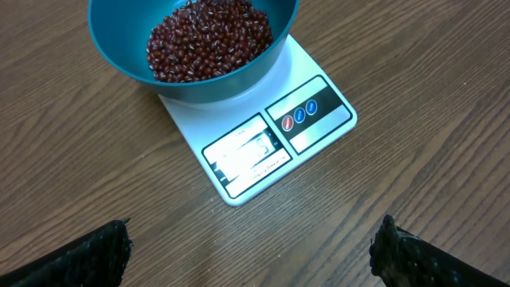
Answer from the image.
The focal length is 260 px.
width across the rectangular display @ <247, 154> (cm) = 6.7
